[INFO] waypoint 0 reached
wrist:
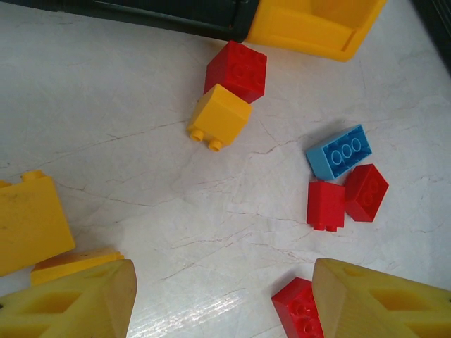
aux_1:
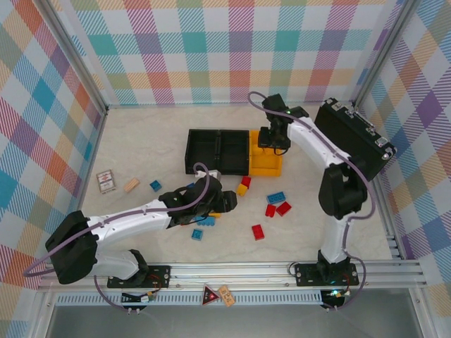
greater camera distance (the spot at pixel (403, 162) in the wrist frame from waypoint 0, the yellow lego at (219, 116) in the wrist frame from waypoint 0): The spot at pixel (403, 162) in the wrist frame from waypoint 0.
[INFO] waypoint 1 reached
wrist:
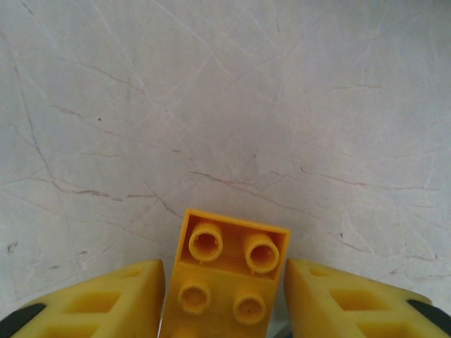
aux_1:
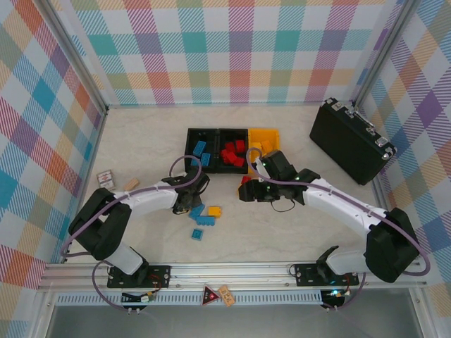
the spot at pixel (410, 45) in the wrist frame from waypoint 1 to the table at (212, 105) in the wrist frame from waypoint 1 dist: 7 cm.
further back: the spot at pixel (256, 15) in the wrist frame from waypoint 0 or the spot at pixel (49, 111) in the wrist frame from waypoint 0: The spot at pixel (256, 15) in the wrist frame from waypoint 0.
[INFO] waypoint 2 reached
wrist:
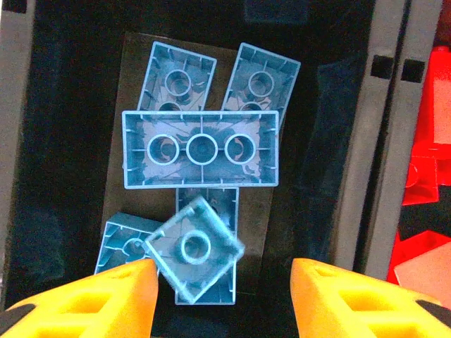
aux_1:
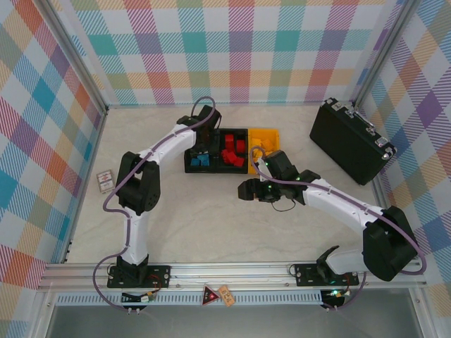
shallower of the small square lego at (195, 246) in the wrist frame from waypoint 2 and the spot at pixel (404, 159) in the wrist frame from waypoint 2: The spot at pixel (404, 159) in the wrist frame from waypoint 2.
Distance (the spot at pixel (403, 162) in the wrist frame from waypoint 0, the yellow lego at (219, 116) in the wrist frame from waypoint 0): 27 cm.
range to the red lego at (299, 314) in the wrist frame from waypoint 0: 21 cm.
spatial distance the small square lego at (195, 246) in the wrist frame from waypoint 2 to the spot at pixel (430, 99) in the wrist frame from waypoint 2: 12 cm.
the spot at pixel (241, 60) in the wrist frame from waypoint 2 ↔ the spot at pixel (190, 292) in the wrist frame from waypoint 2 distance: 12 cm.
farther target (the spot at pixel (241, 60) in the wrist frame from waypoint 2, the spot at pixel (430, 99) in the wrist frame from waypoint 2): The spot at pixel (241, 60) in the wrist frame from waypoint 2.
